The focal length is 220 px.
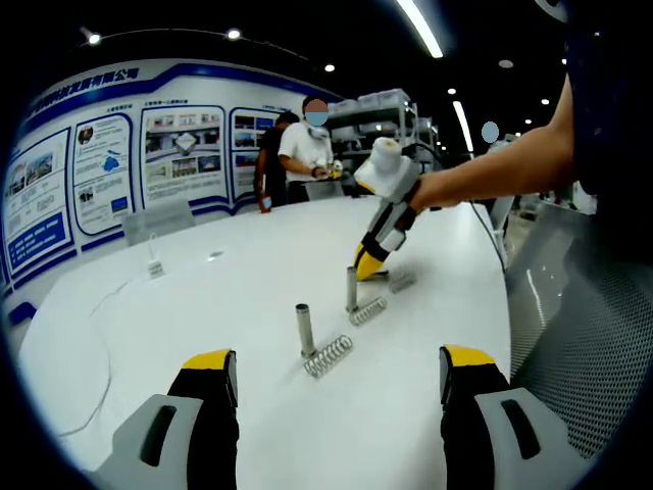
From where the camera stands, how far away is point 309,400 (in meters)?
0.14

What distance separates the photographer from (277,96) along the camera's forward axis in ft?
7.25

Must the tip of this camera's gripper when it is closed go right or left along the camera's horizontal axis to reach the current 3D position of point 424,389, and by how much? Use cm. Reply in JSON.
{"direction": "right", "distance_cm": 7.4}

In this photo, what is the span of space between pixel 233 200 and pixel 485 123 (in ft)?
15.40

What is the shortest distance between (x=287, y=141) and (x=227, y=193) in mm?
1140

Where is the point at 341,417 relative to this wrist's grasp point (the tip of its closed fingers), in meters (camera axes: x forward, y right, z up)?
(0.014, 0.003, -0.068)

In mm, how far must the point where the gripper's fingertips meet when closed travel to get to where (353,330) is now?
120

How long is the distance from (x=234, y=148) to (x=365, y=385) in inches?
98.67

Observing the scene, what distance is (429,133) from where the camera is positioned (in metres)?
2.69

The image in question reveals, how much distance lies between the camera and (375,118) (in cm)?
244.5

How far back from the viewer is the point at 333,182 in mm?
1626

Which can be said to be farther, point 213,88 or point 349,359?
point 213,88

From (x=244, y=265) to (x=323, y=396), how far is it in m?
0.33

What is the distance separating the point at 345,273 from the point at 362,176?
0.17 meters

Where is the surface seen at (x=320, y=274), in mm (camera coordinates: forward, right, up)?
(373, -22, -41)

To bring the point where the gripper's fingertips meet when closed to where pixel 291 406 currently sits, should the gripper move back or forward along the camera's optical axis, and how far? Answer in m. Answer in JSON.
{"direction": "forward", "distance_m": 0.023}

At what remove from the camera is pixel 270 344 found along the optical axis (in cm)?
21.0

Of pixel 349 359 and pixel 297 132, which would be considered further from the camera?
pixel 297 132

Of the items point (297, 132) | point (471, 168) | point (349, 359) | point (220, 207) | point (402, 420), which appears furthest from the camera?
point (220, 207)

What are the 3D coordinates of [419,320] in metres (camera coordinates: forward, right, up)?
(0.237, 0.104, -0.084)

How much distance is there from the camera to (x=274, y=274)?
377 millimetres

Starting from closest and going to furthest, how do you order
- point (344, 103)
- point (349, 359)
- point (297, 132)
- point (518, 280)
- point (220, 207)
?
point (349, 359), point (518, 280), point (297, 132), point (220, 207), point (344, 103)

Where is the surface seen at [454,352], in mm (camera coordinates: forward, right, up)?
(89, 62, -52)

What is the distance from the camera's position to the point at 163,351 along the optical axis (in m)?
0.17

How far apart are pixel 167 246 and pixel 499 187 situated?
2.920ft

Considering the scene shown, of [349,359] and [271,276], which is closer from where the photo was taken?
[349,359]

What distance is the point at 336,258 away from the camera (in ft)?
1.44
